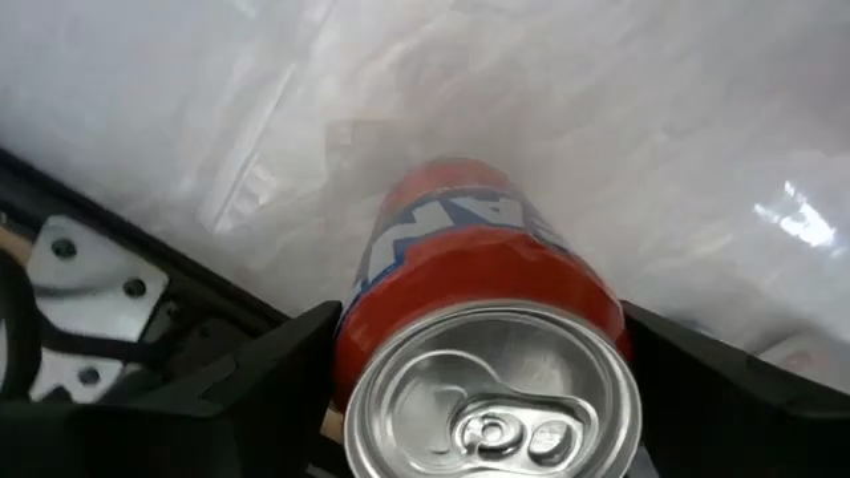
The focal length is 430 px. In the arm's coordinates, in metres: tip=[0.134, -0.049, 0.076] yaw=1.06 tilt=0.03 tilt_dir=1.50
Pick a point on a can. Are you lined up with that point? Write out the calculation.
Can: pixel (485, 383)
Where the gripper would land: (468, 318)
Gap right in the image ≈ -0.001 m
Gap up in the image ≈ 0.005 m (measured in the arm's xy plane; from this camera angle, the point appears below the landing spot)
Image right, in the arm's axes = (cos(yaw), sin(yaw)) = (cos(1.06), sin(1.06)) = (0.489, 0.872)
Image up, in the arm's axes = (-sin(yaw), cos(yaw)) = (-0.872, 0.489)
Move = gap right · image right + gap up · image up = -0.001 · (0.489, 0.872) + 0.005 · (-0.872, 0.489) = (-0.005, 0.002) m
Goal = tip + move = (0.134, -0.049) + (-0.005, 0.002) = (0.129, -0.047) m
Length of the move = √((-0.005)² + 0.002²) = 0.005 m
Lined up (within 0.02 m)? 0.005 < 0.02, so yes
